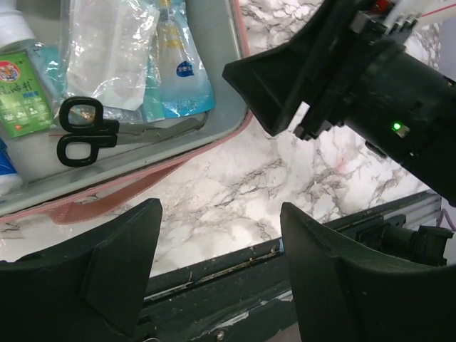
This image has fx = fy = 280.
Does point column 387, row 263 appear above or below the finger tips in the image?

Below.

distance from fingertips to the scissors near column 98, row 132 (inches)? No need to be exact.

Approximately 6 inches.

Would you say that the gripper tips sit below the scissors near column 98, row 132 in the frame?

Yes.

